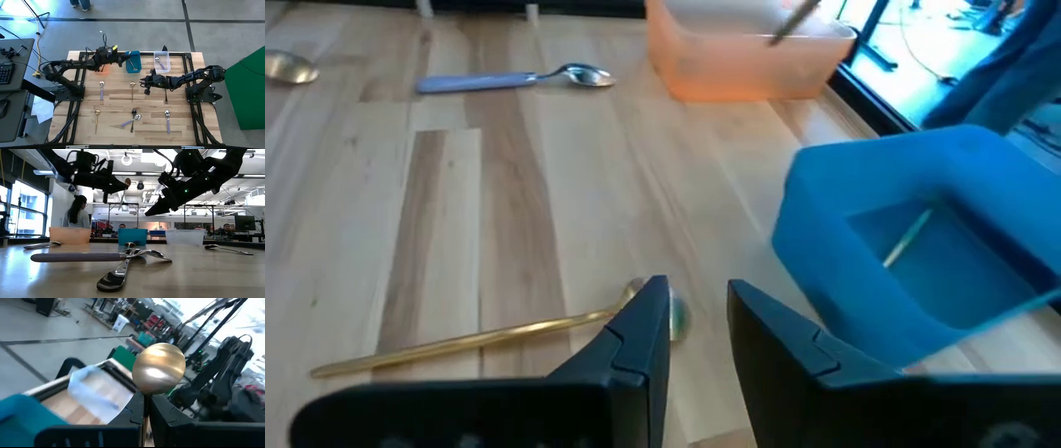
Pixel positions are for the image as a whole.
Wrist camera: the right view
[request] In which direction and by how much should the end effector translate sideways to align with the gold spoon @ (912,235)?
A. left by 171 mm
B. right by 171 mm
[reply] B
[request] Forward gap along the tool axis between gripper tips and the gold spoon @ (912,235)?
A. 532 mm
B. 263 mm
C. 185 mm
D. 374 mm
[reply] C
